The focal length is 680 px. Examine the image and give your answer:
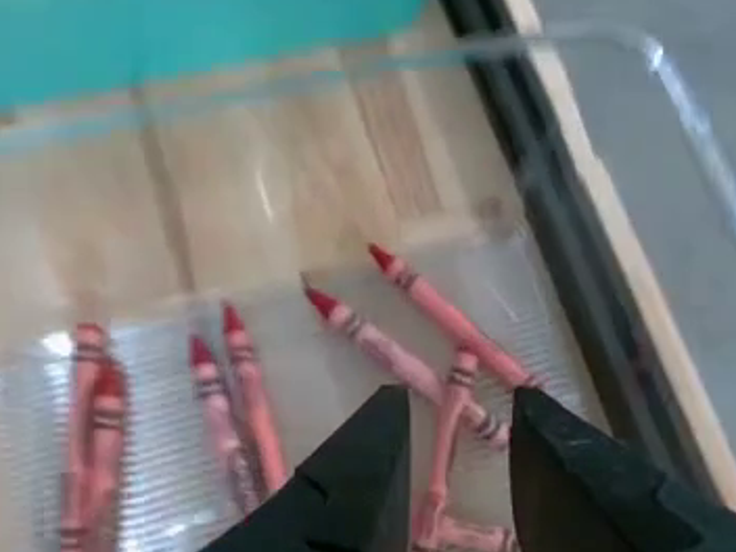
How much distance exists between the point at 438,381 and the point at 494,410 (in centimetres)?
2.3

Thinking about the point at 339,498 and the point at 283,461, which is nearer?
the point at 339,498

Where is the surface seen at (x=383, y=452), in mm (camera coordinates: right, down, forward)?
(2, 21, 80)

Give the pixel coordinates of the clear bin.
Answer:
(726, 254)

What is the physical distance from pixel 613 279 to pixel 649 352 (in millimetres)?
31

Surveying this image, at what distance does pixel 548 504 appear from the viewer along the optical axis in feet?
0.27

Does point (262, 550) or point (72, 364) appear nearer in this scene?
point (262, 550)

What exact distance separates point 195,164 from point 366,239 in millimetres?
74

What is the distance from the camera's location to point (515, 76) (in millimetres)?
289

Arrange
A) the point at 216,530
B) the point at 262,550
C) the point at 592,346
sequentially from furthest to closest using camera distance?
the point at 592,346
the point at 216,530
the point at 262,550

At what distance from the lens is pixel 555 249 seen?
0.27 metres

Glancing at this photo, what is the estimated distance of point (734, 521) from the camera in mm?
63

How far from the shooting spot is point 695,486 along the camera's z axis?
0.23 m

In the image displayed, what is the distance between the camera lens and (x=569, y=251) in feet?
0.86

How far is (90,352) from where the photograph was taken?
0.785ft

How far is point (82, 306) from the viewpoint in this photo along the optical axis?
0.25 m

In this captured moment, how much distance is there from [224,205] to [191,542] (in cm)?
12.4

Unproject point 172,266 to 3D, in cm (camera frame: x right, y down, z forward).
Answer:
(-7.3, -0.3, 26.0)
